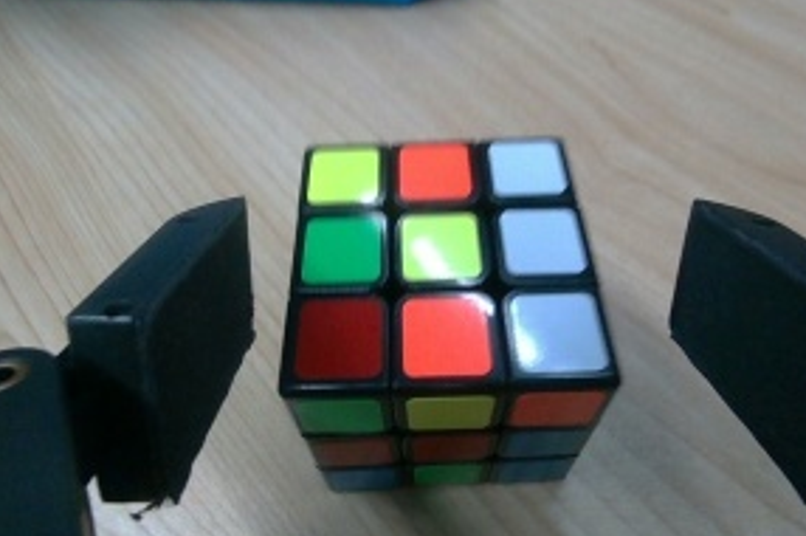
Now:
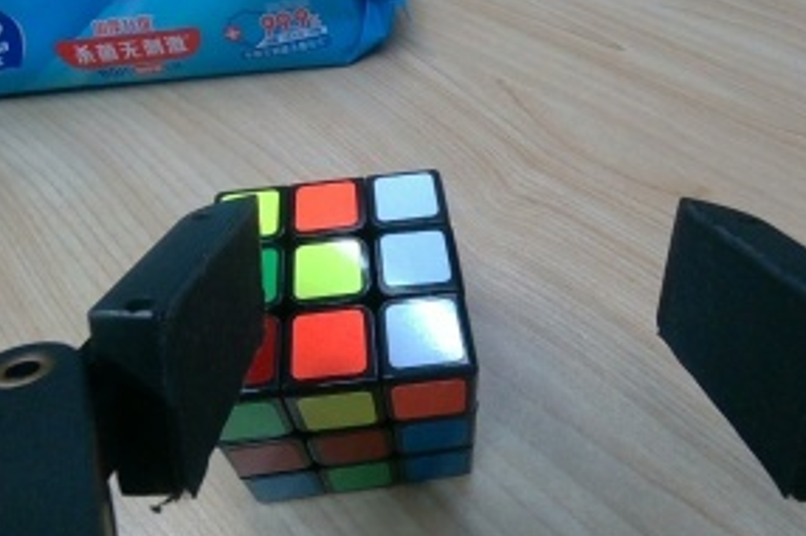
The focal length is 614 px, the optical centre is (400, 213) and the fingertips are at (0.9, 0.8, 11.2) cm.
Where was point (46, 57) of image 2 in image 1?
out of view
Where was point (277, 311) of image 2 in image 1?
[383, 293]
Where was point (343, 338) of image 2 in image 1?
[461, 331]
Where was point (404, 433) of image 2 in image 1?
[512, 438]
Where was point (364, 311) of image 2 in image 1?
[485, 301]
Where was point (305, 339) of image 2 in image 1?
[416, 330]
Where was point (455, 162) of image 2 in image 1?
[544, 127]
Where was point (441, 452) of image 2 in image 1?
[543, 459]
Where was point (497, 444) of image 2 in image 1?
[595, 448]
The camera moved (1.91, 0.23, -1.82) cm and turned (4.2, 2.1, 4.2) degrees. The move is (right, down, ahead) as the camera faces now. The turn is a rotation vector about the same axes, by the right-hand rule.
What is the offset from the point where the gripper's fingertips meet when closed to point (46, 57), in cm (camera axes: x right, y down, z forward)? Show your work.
Match in image 1: out of view, so can't triangulate
Depth ≈ 25.5 cm
Right of the camera ≈ -14.9 cm
Down from the camera ≈ -6.5 cm
Offset = (right, down, depth) − fingertips = (-14.9, -6.5, 25.5) − (0.9, 0.8, 11.2) = (-15.8, -7.3, 14.3) cm
Would the fingertips close on that exact spot? no
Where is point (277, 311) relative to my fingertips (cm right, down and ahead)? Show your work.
Match in image 1: (383, 293)
Lens distortion: small
Without the rotation = (383, 293) rotated by (-4.2, -2.1, -4.2) degrees = (368, 341)
Shift in x = 368 − 277 = 91 px
Pixels from centre = 368 − 400 = -32 px
Depth = (focal length × move right − pixels from centre × move ahead) ÷ shift = (614 × 1.91 − (-32) × (-1.82)) ÷ 91 = (1172.74 − 58.24) ÷ 91 = 1114.5 ÷ 91 = 12.2 cm
Right of the camera = (x − centre x) × depth ÷ focal length = (277 − 400) × 12.2 ÷ 614 = -2.4 cm
Down from the camera = (y − centre y) × depth ÷ focal length = (311 − 213) × 12.2 ÷ 614 = 1.9 cm
Offset = (right, down, depth) − fingertips = (-2.4, 1.9, 12.2) − (0.9, 0.8, 11.2) = (-3.3, 1.1, 1.0) cm
Would the fingertips close on that exact spot? maybe
